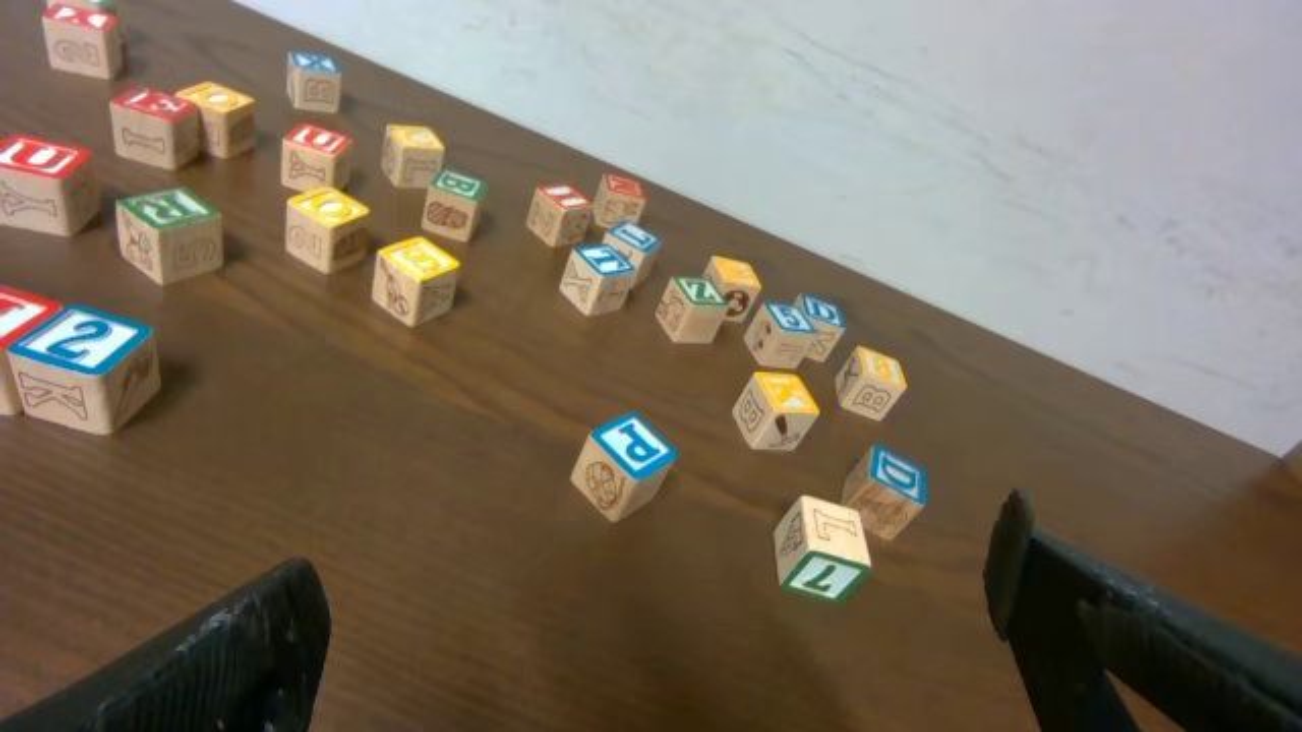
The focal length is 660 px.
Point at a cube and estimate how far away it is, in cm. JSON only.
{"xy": [820, 545], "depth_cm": 27.5}
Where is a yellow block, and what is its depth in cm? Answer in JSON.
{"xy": [418, 257], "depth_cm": 33.1}
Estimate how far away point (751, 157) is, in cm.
56.4
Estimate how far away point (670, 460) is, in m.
0.28
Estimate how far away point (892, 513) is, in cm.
32.7
